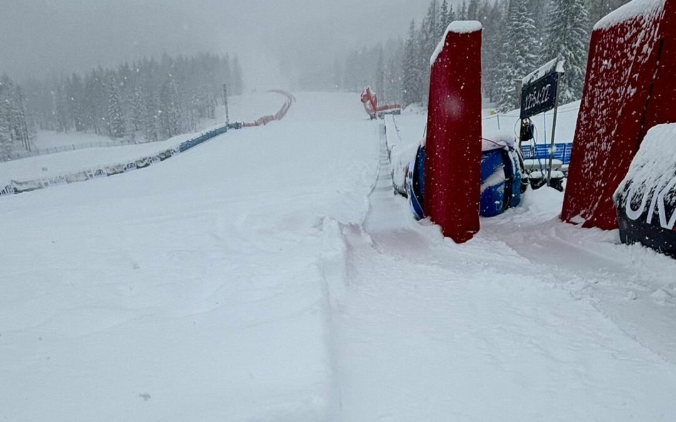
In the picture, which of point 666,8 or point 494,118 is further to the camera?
point 494,118

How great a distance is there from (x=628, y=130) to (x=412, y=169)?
3669mm

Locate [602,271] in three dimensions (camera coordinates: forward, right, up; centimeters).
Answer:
(402, 298, -69)

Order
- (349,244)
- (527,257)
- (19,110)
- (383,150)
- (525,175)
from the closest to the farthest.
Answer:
(527,257)
(349,244)
(525,175)
(383,150)
(19,110)

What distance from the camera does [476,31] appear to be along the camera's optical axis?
17.9ft

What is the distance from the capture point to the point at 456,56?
5547 mm

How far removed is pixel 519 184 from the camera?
716 cm

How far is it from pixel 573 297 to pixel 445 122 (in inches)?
135

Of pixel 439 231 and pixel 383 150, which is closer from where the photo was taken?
pixel 439 231

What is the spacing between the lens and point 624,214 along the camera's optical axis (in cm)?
433

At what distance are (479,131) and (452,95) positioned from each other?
28.7 inches

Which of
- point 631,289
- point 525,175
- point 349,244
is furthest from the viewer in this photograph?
point 525,175

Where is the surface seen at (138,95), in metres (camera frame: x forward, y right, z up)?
(79.38, -44.52, 25.78)

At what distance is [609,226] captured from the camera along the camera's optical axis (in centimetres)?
525

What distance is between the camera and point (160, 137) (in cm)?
7694

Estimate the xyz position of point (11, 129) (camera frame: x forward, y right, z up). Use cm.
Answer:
(7644, -6998, 1758)

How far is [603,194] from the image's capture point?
543 centimetres

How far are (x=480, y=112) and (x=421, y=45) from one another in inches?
2630

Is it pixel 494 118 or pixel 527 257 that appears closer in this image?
pixel 527 257

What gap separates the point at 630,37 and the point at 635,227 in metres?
3.10

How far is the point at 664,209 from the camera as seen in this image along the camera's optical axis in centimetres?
368

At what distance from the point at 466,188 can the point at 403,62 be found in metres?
71.4

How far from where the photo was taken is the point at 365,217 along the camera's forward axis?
7637 millimetres
